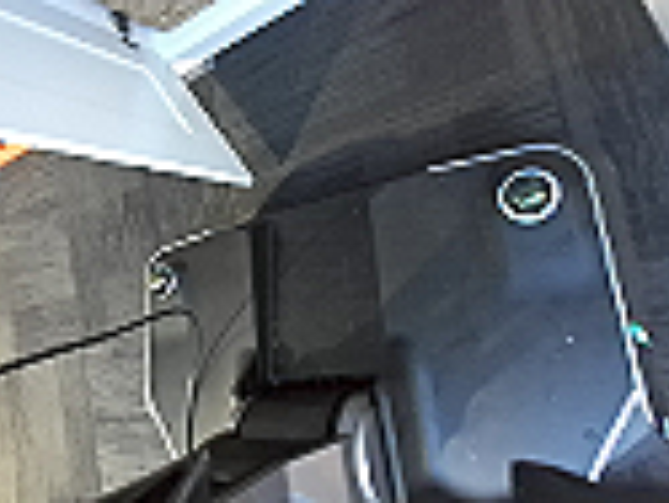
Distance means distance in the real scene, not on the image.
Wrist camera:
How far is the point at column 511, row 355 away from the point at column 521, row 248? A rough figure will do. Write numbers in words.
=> eleven centimetres
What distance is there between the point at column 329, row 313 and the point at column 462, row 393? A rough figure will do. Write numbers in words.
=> twenty centimetres
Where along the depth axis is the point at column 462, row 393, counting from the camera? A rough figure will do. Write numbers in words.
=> fifty-two centimetres
